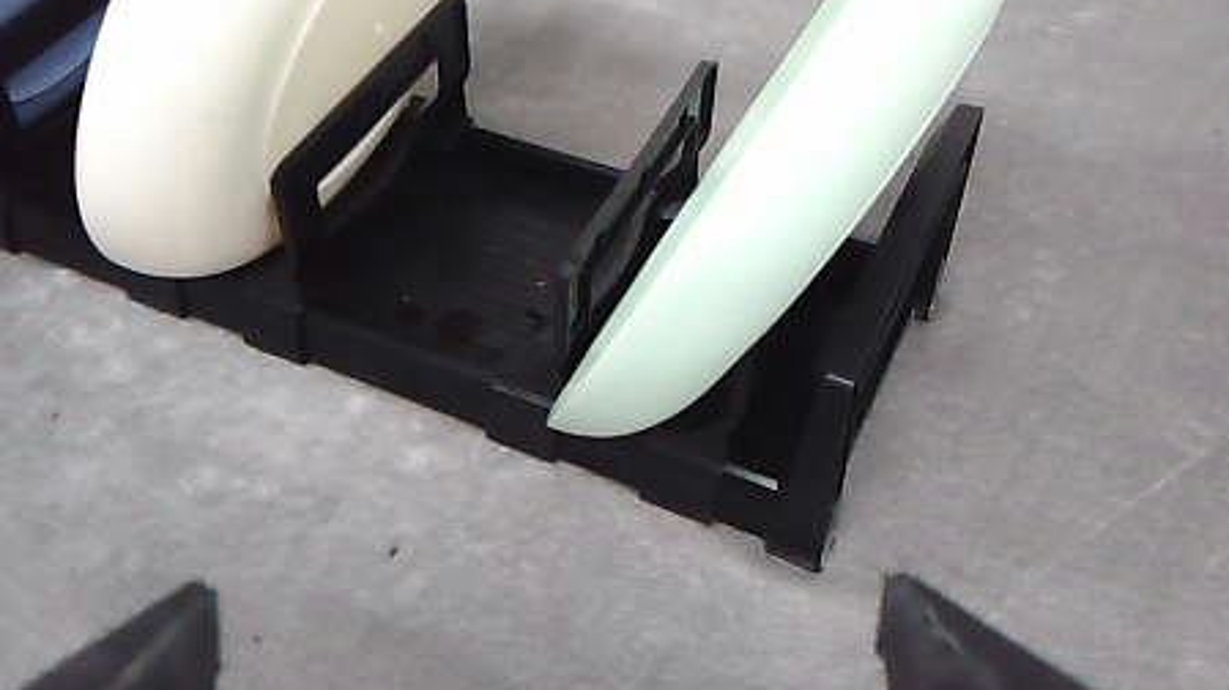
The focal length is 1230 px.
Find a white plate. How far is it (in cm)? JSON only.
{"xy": [838, 119], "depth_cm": 23.1}
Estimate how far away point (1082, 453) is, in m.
0.365
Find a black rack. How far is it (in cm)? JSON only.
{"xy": [455, 283], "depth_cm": 41.6}
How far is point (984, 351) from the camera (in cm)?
39.3
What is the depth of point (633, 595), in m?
0.338
